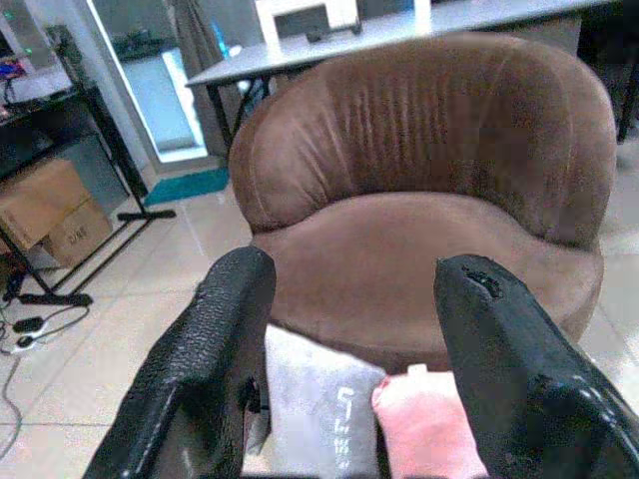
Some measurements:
### distance camera point column 601, row 121
Around 727 mm.

### distance camera point column 509, row 112
Around 871 mm.

### distance camera point column 332, row 249
Around 896 mm.

